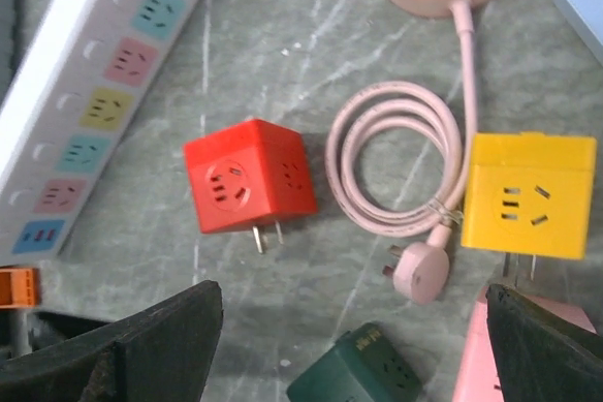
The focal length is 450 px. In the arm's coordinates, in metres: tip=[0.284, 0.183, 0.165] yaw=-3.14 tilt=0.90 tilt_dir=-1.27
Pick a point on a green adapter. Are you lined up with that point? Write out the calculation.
Green adapter: pixel (356, 391)
Going straight down, the gripper lands at: (436, 261)
Offset right in the image ≈ -0.038 m
Offset up in the image ≈ -0.072 m
Image right, in the arm's axes = (cos(yaw), sin(yaw)) = (cos(-3.14), sin(-3.14)) = (-1.000, -0.002)
Image up, in the arm's axes = (-sin(yaw), cos(yaw)) = (0.002, -1.000)
Move = offset right × image right + offset up × image up = -0.038 × (-1.000, -0.002) + (-0.072) × (0.002, -1.000) = (0.038, 0.072) m
Goal = tip + move = (0.284, 0.183) + (0.038, 0.072) = (0.322, 0.255) m
Length of the move = √(0.038² + 0.072²) = 0.081 m
Lined up (within 0.02 m)? 0.081 ≥ 0.02, so no
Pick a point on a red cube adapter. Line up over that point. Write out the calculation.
Red cube adapter: pixel (250, 179)
Going straight down, the gripper lands at: (436, 261)
Offset right in the image ≈ -0.104 m
Offset up in the image ≈ 0.049 m
Image right, in the arm's axes = (cos(yaw), sin(yaw)) = (cos(-3.14), sin(-3.14)) = (-1.000, -0.002)
Image up, in the arm's axes = (-sin(yaw), cos(yaw)) = (0.002, -1.000)
Move = offset right × image right + offset up × image up = -0.104 × (-1.000, -0.002) + 0.049 × (0.002, -1.000) = (0.104, -0.049) m
Goal = tip + move = (0.284, 0.183) + (0.104, -0.049) = (0.388, 0.134) m
Length of the move = √(0.104² + (-0.049)²) = 0.115 m
Lined up already (within 0.02 m)? 0.115 ≥ 0.02, so no
